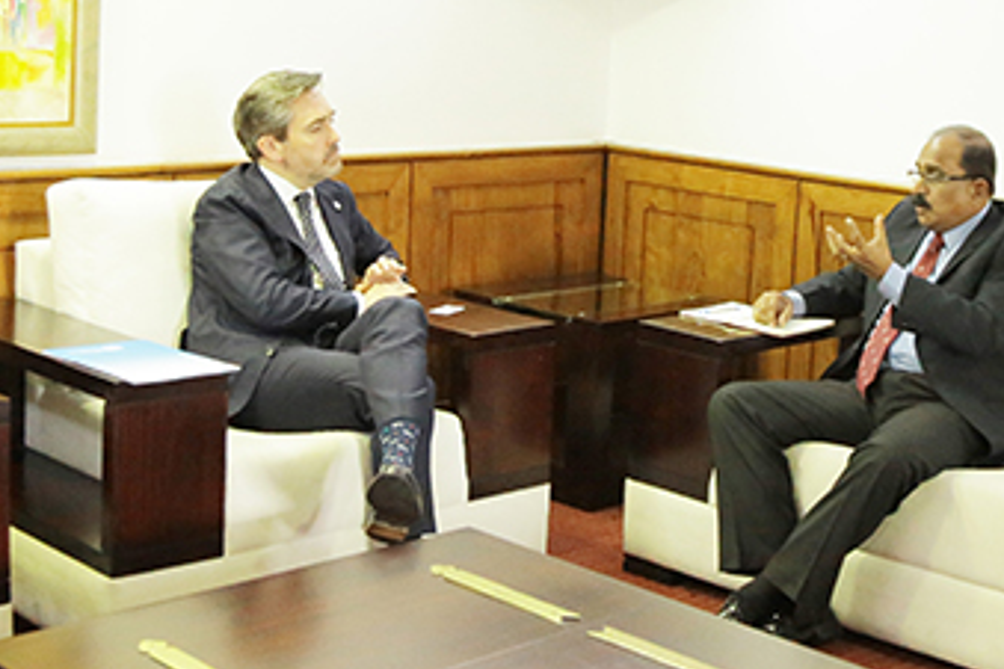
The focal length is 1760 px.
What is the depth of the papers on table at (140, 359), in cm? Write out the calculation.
Edges: (44, 350), (239, 370)
Physical span ~ 41.8 cm
Span in the image = sqrt((239 - 44)**2 + (370 - 350)**2) = 196 px
Depth = focal length * physical span / span in the image = 1760 * 41.8 / 196 = 375.3 cm
